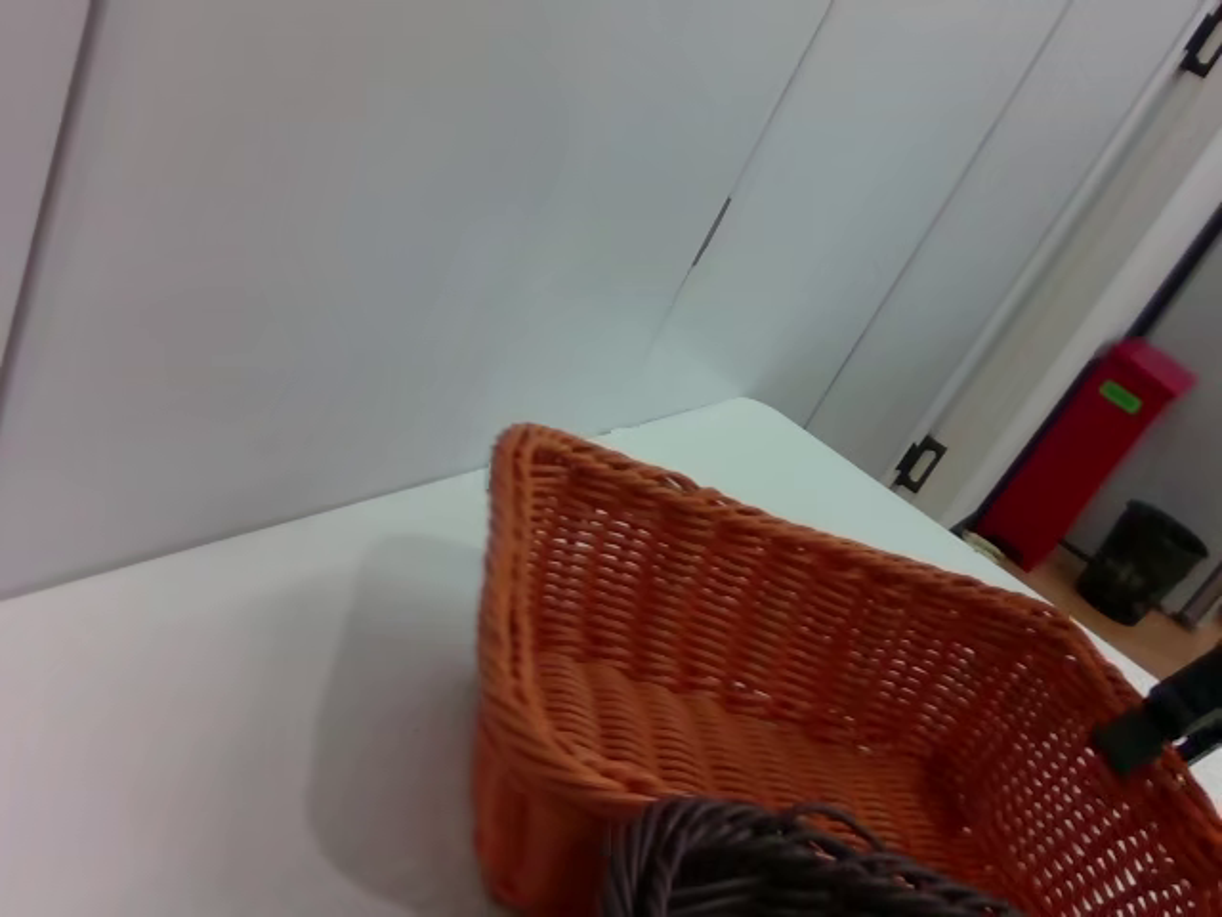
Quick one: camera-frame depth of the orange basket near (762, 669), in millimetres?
545 mm.
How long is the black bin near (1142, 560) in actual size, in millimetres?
313 mm.
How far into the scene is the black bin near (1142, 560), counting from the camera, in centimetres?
308.8 cm.
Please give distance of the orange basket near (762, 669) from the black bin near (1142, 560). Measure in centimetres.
288.6 cm.
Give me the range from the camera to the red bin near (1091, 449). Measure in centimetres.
298.6 cm.
